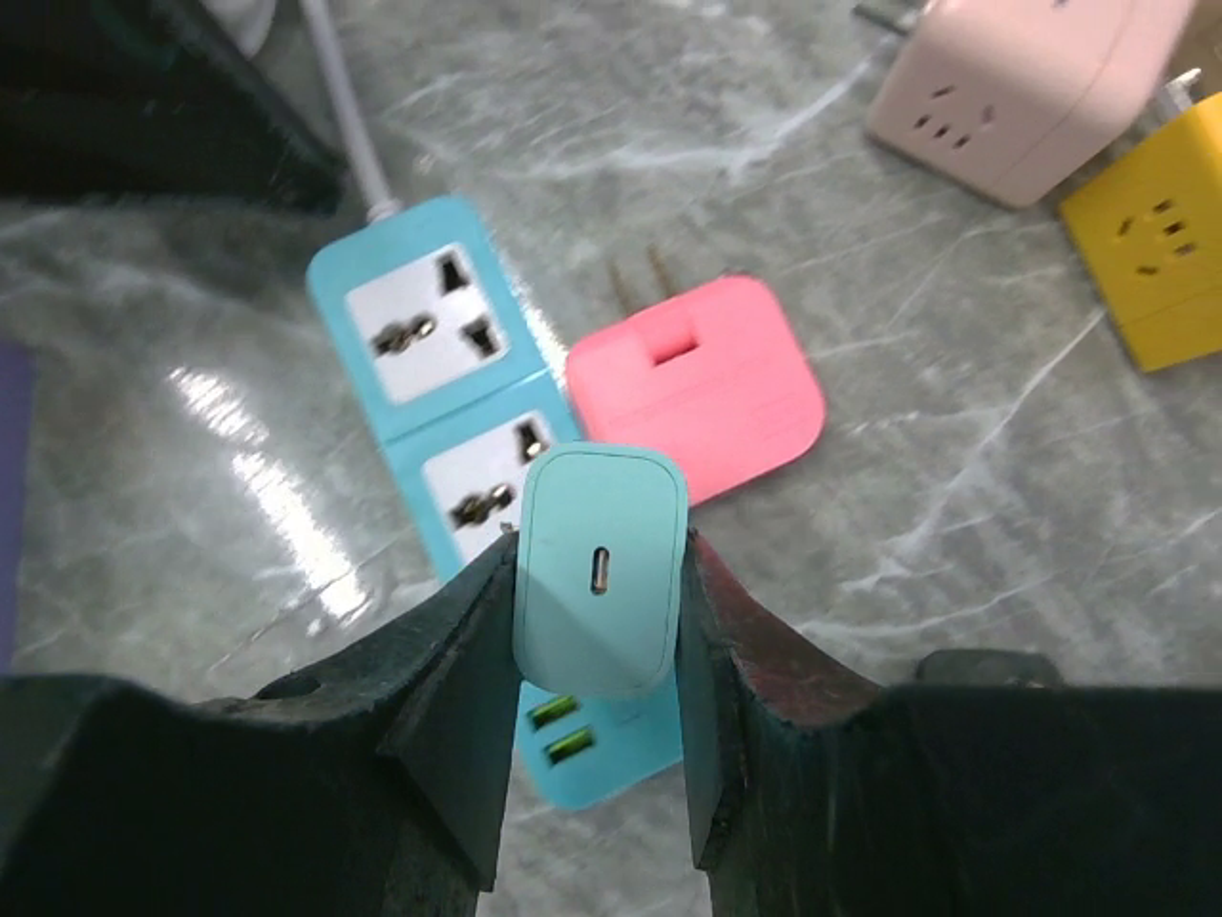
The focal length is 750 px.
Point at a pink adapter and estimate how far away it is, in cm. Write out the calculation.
Location: (701, 381)
Edge pixels: (654, 306), (738, 484)
Span in the image = √((738 - 654)² + (484 - 306)²) = 197 px
Physical span ≈ 5.5 cm
Depth = focal length · physical span / span in the image = 750 · 5.5 / 197 = 20.9 cm
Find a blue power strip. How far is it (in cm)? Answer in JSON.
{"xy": [413, 295], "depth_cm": 19.6}
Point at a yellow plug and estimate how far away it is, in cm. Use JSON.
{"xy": [1142, 224], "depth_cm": 20.3}
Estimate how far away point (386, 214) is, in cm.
22.7
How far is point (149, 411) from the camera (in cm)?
22.2
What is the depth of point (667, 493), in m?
0.124
